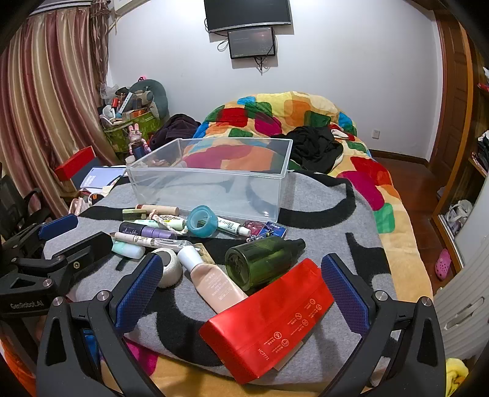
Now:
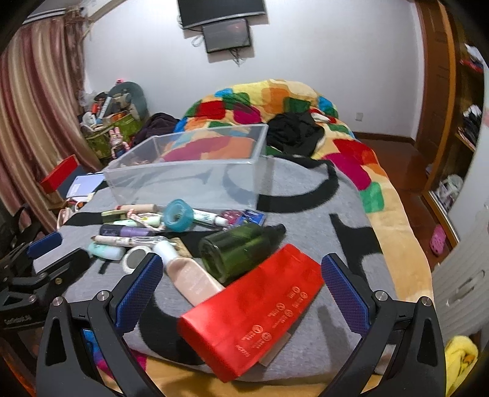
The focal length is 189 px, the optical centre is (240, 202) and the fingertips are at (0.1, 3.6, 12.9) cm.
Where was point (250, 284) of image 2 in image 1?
[272, 294]
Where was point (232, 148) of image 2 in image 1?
[254, 159]
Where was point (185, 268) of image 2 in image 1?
[209, 274]
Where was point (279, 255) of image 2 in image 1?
[298, 269]
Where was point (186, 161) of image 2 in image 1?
[213, 169]
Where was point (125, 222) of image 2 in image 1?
[146, 222]
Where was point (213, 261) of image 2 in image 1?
[238, 270]
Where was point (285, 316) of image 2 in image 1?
[301, 325]
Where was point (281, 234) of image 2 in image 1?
[301, 249]
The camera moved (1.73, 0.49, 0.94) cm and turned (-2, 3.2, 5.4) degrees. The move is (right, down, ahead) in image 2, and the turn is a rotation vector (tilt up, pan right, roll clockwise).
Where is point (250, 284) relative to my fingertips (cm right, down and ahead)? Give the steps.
Match in image 1: (272, 294)
Lens distortion: too large to triangulate
Depth ≈ 13.2 cm
Right of the camera ≈ 0.8 cm
Down from the camera ≈ 6.1 cm
Offset = (right, down, depth) − fingertips = (0.8, 6.1, 13.2) − (0.1, 3.6, 12.9) = (0.7, 2.5, 0.3) cm
If I closed now, would that point be between the fingertips? no
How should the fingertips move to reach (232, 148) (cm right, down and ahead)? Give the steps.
Match in image 1: (254, 159)
Lens distortion: small
Corrected for the turn = (254, 159) rotated by (2, -3.2, -5.4) degrees = (239, 151)
Disparity in x = 239 − 232 = 7 px, too small to triangulate
Depth ≈ 35.7 cm
Right of the camera ≈ -1.5 cm
Down from the camera ≈ -10.5 cm
Offset = (right, down, depth) − fingertips = (-1.5, -10.5, 35.7) − (0.1, 3.6, 12.9) = (-1.6, -14.1, 22.8) cm
If I closed now, would that point be between the fingertips? no
